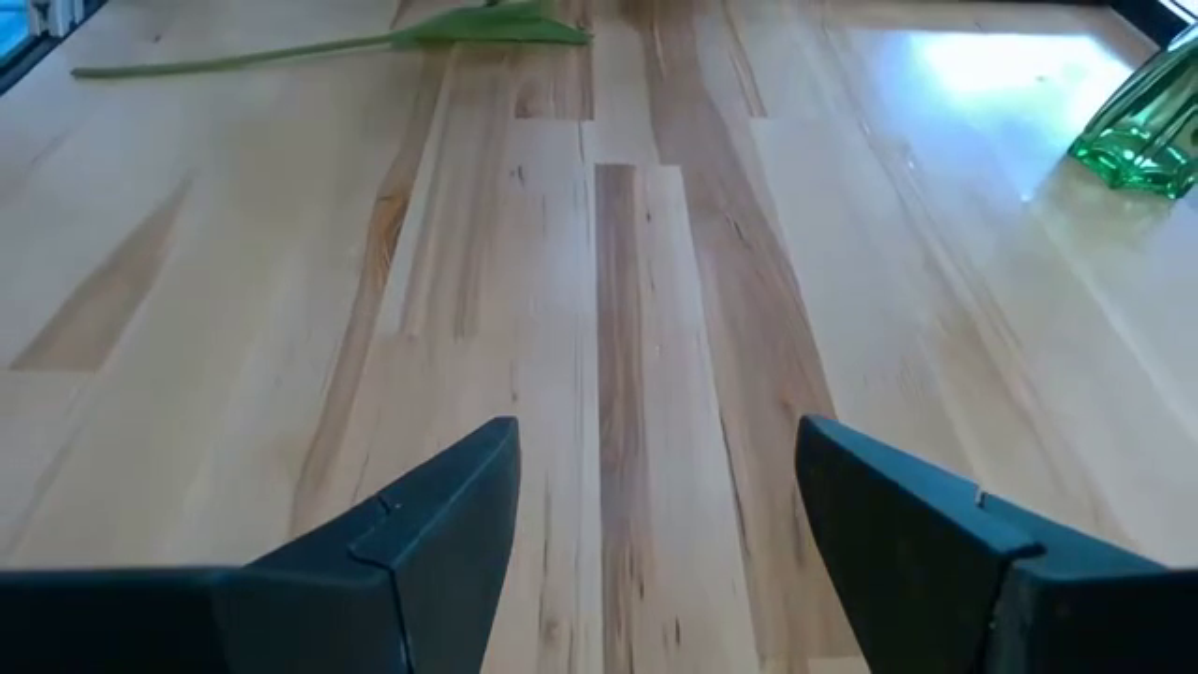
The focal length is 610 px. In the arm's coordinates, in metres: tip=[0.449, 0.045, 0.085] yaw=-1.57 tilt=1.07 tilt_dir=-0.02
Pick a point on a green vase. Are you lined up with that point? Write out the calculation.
Green vase: pixel (1137, 141)
Going straight down, the gripper lands at: (633, 603)
Offset right in the image ≈ 0.263 m
Offset up in the image ≈ 0.226 m
Image right, in the arm's axes = (cos(yaw), sin(yaw)) = (cos(-1.57), sin(-1.57)) = (0.001, -1.000)
Image up, in the arm's axes = (-sin(yaw), cos(yaw)) = (1.000, 0.001)
Move = offset right × image right + offset up × image up = 0.263 × (0.001, -1.000) + 0.226 × (1.000, 0.001) = (0.226, -0.263) m
New position = tip + move = (0.449, 0.045) + (0.226, -0.263) = (0.675, -0.218) m
Distance to move = √(0.226² + (-0.263)²) = 0.347 m
Lined up (within 0.02 m)? 0.347 ≥ 0.02, so no
